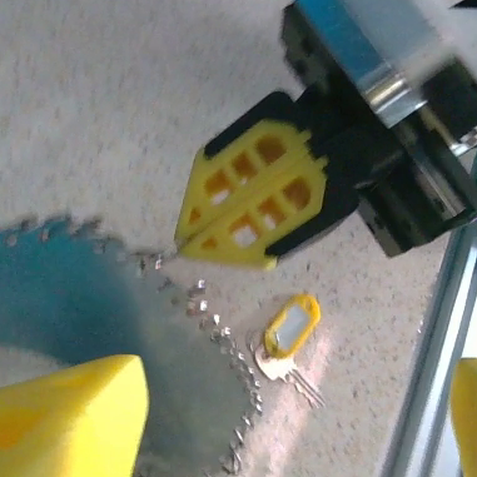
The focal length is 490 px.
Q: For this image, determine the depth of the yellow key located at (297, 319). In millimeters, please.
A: 308
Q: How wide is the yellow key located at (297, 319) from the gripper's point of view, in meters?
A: 0.024
